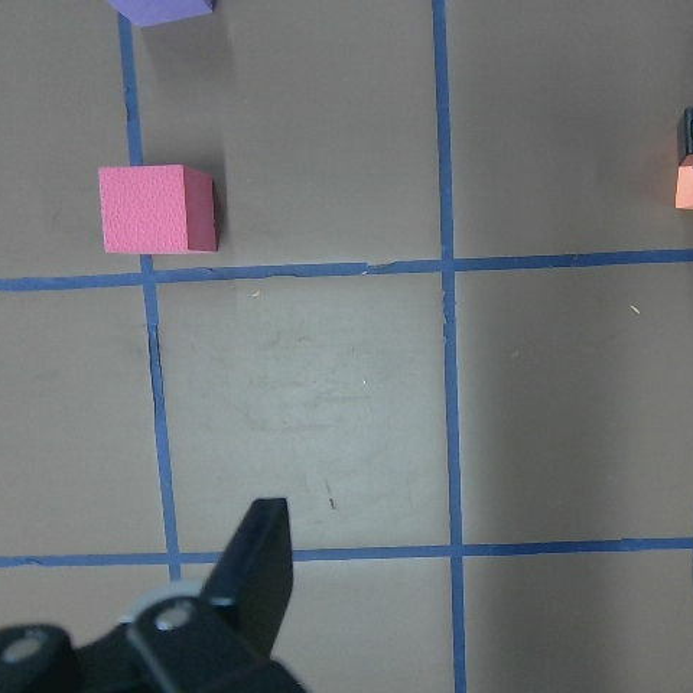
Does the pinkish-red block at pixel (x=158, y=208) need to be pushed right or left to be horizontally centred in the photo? right
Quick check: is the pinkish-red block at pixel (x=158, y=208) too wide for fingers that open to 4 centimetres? yes
